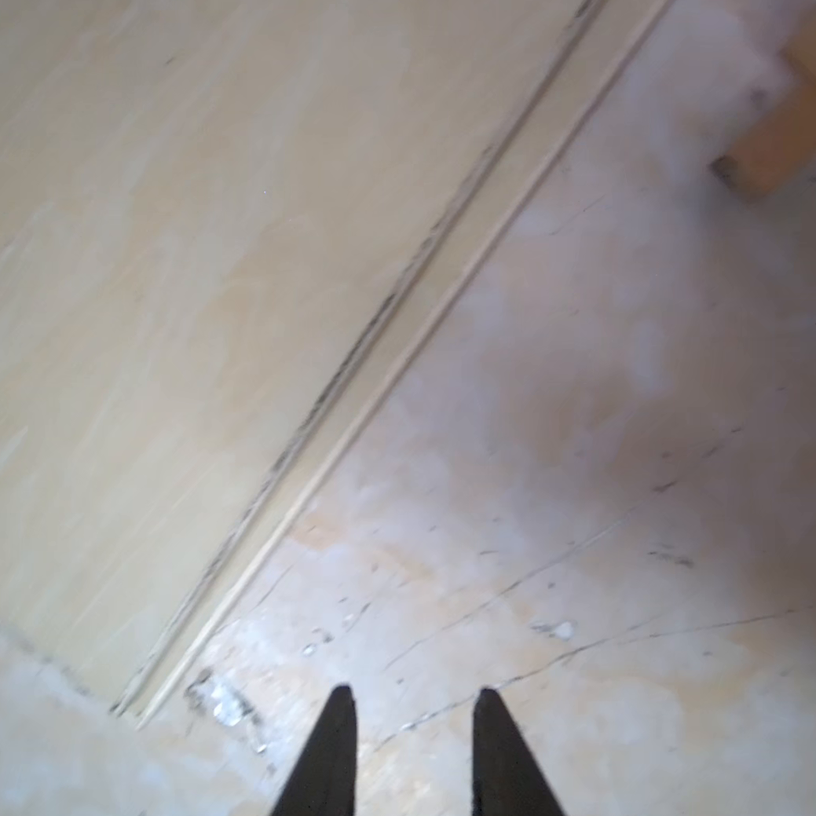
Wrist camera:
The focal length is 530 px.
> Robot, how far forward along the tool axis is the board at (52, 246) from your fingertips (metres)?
Roughly 0.114m.
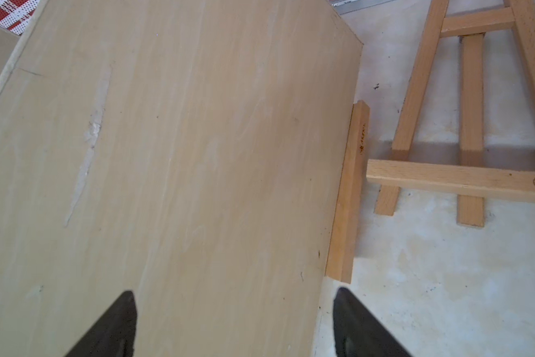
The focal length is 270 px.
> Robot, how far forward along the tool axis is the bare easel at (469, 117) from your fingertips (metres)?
Roughly 0.228m.
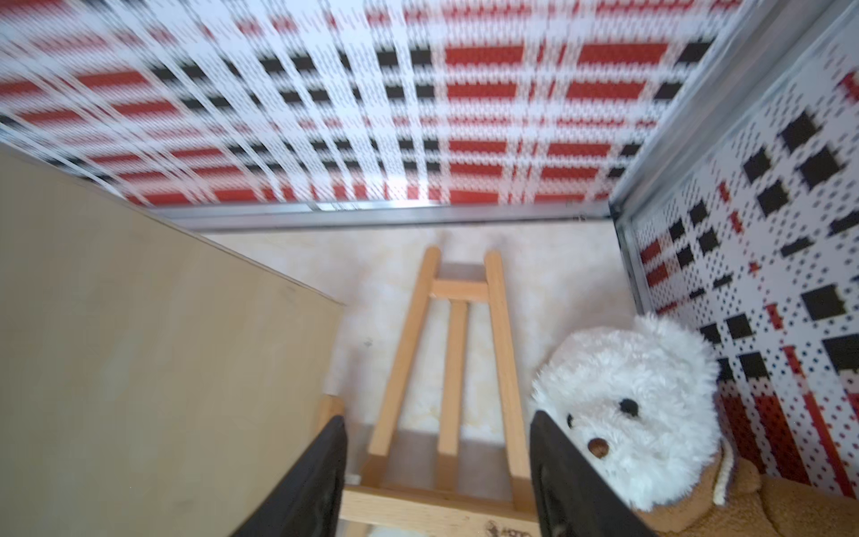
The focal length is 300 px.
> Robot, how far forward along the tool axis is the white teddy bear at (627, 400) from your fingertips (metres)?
Roughly 0.095m.
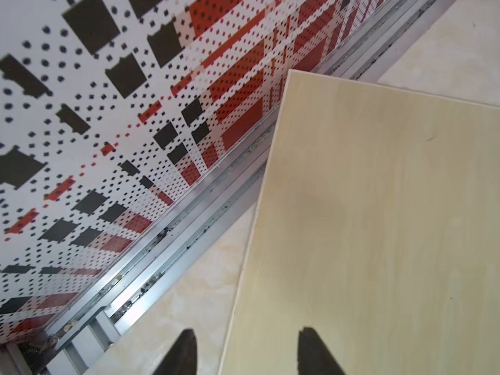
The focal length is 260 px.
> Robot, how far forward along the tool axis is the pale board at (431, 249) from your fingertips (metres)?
Roughly 0.132m.
